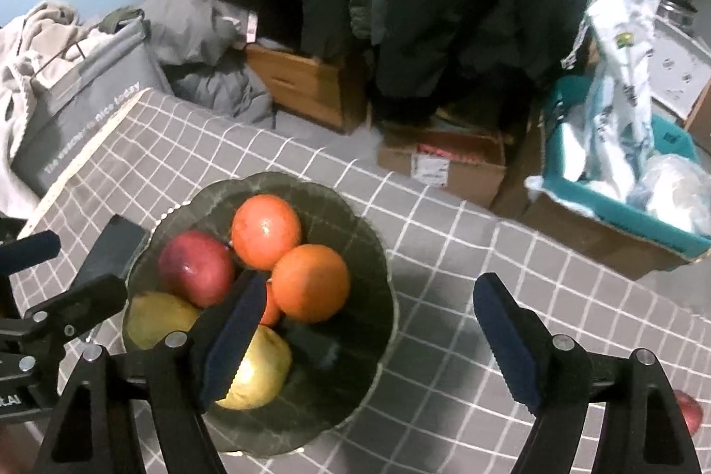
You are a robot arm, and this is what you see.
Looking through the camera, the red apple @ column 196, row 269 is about 223 millimetres away.
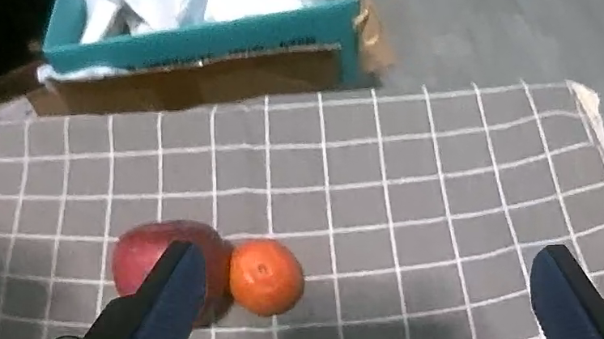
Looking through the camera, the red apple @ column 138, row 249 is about 246 millimetres away.
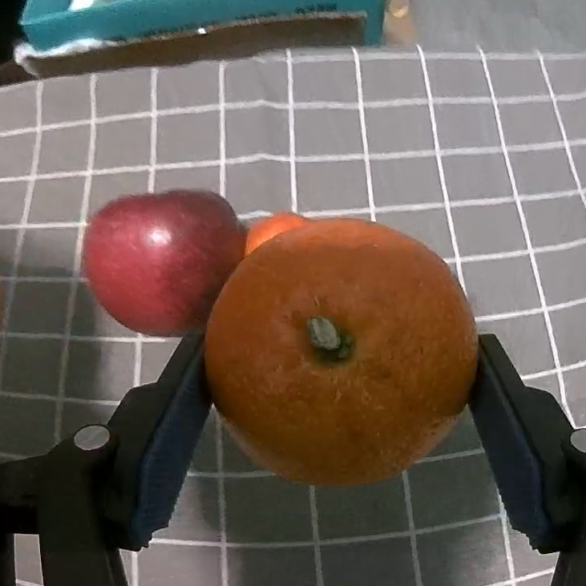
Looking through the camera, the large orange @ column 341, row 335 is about 89 millimetres away.
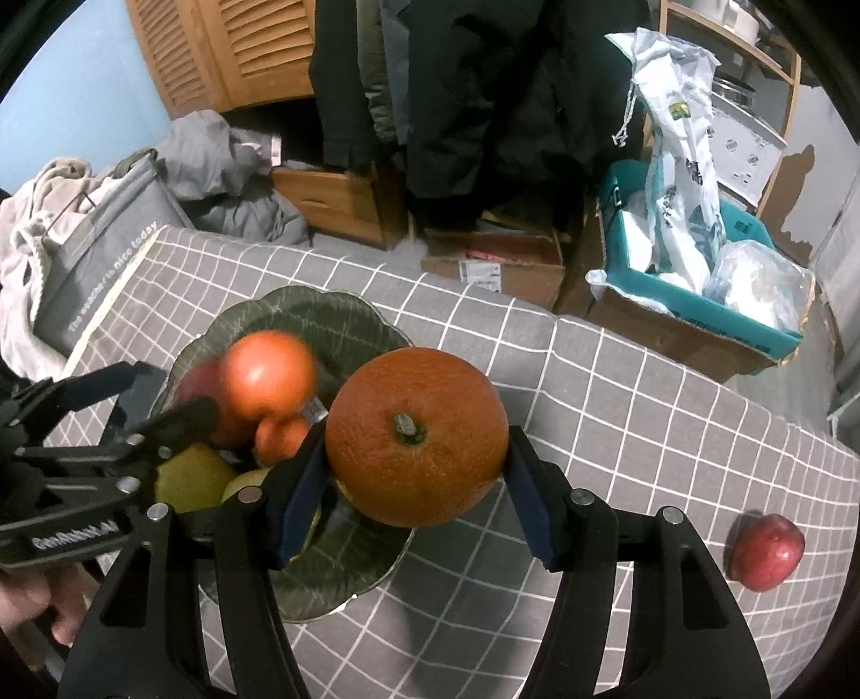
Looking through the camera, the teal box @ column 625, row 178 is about 388 millimetres away.
